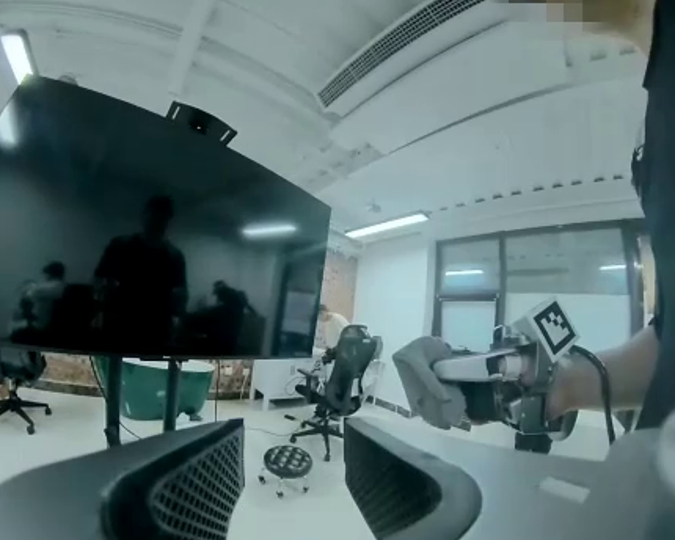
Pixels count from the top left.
the surface at (x=355, y=281) camera depth: 4.41 metres
the surface at (x=355, y=256) z-depth: 4.48 metres
the surface at (x=269, y=179)–the surface at (x=244, y=338) distance: 0.59 metres
the surface at (x=487, y=126) depth estimate: 1.89 metres
depth at the surface at (x=459, y=137): 2.09 metres
depth reading for the surface at (x=244, y=338): 0.75 metres
the surface at (x=269, y=179) vs the surface at (x=477, y=275) farther: The surface at (x=477, y=275)
